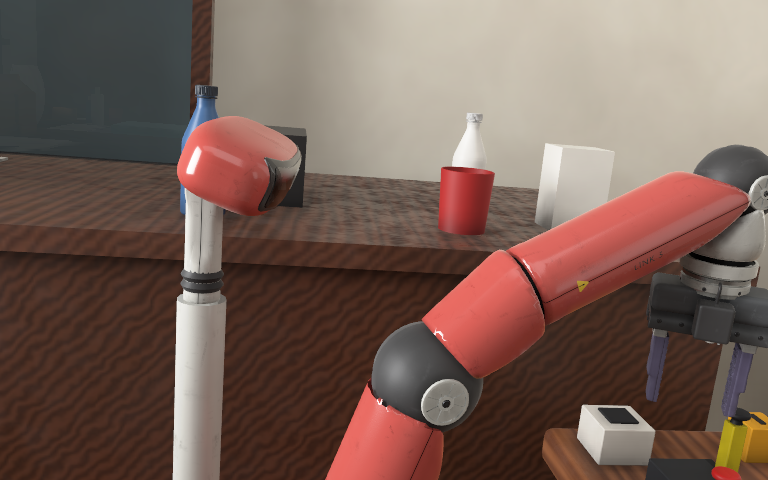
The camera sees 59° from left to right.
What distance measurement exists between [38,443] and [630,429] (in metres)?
0.800

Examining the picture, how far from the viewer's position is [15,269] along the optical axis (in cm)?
89.3

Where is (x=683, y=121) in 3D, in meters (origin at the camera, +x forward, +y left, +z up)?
(1.851, -0.815, 0.322)

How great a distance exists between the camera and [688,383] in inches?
41.56

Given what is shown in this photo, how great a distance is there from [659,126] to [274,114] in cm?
103.2

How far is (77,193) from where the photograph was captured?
1103 mm

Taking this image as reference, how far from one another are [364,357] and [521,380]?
0.241 metres

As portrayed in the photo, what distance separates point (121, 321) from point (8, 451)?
0.814ft

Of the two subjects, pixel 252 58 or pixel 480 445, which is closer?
pixel 480 445

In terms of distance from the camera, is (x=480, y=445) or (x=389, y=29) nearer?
(x=480, y=445)

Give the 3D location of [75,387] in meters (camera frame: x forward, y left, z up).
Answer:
(0.938, 0.425, -0.203)

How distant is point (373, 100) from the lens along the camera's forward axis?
173.8 centimetres

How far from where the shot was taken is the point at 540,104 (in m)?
1.793

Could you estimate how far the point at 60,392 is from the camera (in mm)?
937

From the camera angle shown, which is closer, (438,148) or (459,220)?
(459,220)

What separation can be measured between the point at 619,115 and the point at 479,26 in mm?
452

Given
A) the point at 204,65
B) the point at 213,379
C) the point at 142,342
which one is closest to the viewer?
the point at 213,379

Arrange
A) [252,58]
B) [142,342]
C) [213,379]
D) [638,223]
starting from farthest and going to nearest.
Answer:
1. [252,58]
2. [142,342]
3. [213,379]
4. [638,223]

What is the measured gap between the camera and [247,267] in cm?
93.0

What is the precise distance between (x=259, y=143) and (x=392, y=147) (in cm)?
116.9

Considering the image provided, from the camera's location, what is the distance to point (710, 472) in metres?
0.773

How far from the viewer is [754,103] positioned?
6.118 ft

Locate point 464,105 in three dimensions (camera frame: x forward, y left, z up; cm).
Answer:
(176.9, -20.9, 35.0)
